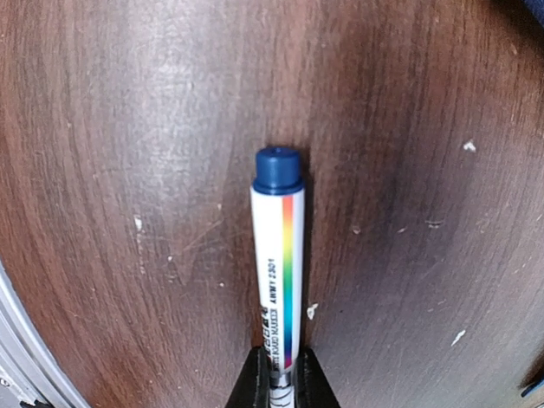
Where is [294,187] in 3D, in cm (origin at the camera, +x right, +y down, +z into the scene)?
(0.5, -0.3, 6.0)

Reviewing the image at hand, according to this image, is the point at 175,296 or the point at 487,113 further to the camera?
the point at 175,296

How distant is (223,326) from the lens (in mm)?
86

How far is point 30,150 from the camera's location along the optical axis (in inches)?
2.48

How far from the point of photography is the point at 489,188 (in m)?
0.065

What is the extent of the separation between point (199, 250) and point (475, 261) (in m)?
0.082

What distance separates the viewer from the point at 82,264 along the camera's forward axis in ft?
0.257

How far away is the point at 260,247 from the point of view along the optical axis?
66 mm

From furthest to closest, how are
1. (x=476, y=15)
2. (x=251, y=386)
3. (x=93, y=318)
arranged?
(x=93, y=318)
(x=251, y=386)
(x=476, y=15)

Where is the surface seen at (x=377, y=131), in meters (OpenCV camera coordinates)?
(0.023, -0.016, 0.060)

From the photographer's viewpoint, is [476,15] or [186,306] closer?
[476,15]

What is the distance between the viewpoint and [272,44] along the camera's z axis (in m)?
0.054

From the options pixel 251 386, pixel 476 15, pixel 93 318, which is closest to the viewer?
pixel 476 15

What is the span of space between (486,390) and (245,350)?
0.491 feet

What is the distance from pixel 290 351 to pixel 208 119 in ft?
0.226

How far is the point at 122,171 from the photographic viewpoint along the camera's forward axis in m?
0.065

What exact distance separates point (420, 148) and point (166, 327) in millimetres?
92

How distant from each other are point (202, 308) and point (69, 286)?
5.0cm

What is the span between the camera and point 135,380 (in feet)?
0.347

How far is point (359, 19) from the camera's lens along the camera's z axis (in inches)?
1.99

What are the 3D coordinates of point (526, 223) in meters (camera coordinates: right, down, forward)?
(0.081, 0.006, 0.069)

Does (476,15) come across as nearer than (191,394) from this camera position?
Yes

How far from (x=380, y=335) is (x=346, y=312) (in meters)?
0.019
